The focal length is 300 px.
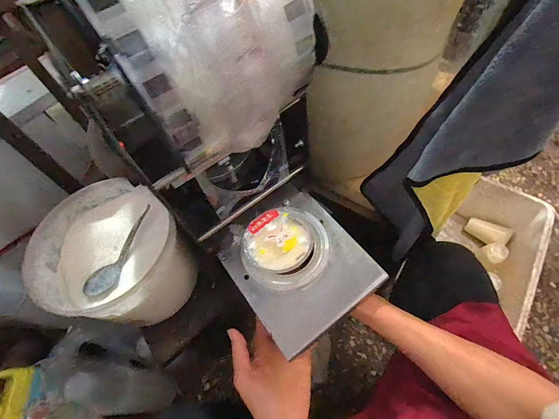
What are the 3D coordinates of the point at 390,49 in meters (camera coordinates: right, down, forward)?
(0.189, -0.271, 0.501)

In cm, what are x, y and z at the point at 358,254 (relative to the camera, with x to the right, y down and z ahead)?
(11.5, 6.5, 43.0)

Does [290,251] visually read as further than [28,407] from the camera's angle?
No

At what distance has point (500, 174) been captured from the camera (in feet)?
3.65

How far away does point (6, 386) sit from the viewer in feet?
2.27

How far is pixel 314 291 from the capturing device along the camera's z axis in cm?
41.3

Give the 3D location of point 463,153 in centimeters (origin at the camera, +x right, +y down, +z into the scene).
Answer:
(21.1, -6.4, 33.8)

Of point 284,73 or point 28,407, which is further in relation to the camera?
point 28,407

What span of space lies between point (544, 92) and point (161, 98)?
0.34 metres

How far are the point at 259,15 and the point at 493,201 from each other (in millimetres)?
979

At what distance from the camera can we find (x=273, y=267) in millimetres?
389

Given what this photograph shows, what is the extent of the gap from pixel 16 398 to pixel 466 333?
95.1cm

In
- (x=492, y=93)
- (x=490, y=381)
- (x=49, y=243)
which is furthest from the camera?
(x=49, y=243)

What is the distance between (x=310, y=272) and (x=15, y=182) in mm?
664

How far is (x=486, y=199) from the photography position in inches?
35.83

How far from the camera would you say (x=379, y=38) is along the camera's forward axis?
468 mm

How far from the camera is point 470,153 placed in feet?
1.10

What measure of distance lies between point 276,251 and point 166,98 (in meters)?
0.26

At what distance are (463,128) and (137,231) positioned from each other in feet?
1.52

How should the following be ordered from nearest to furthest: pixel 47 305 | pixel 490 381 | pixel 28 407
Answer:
pixel 490 381 < pixel 47 305 < pixel 28 407

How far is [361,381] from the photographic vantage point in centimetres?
81.6

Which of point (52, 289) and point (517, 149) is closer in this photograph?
point (517, 149)

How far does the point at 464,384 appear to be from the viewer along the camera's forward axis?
14.06 inches
